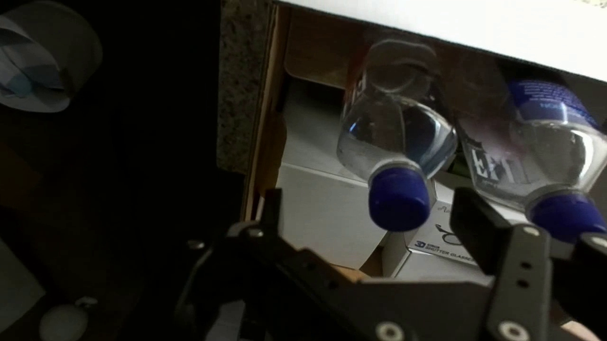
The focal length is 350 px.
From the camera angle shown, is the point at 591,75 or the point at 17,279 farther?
the point at 17,279

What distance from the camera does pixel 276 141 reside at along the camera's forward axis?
30.0 cm

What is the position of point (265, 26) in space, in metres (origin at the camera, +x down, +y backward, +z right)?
(-0.197, -0.470, -0.055)

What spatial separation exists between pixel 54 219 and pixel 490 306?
6.895 feet

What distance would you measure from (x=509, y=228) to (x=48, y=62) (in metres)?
1.724

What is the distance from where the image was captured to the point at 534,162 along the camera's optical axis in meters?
0.197

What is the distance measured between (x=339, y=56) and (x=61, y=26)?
1.555 m

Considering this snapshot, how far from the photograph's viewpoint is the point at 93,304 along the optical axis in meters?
2.417

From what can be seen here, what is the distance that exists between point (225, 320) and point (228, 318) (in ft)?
0.116

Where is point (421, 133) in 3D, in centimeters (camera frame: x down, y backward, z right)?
(-2.3, -21.1, 7.0)

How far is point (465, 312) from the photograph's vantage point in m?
0.085

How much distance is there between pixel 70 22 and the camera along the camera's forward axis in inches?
56.61

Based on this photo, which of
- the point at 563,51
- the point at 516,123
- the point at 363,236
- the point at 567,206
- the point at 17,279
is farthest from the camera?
the point at 17,279

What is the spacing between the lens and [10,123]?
144.0 cm

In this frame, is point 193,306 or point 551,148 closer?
point 193,306

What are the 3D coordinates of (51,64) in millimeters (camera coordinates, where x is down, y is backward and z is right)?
(-425, -1382, -1009)

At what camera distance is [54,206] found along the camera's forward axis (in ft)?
5.397

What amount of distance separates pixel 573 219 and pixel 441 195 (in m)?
0.176

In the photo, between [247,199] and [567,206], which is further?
[247,199]

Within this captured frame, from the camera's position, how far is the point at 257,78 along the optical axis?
52.6 cm

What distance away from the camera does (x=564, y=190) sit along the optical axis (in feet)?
0.607

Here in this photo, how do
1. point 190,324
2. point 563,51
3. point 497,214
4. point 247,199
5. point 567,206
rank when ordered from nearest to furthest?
point 190,324 < point 497,214 < point 567,206 < point 563,51 < point 247,199

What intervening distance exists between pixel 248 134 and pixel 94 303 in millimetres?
2461
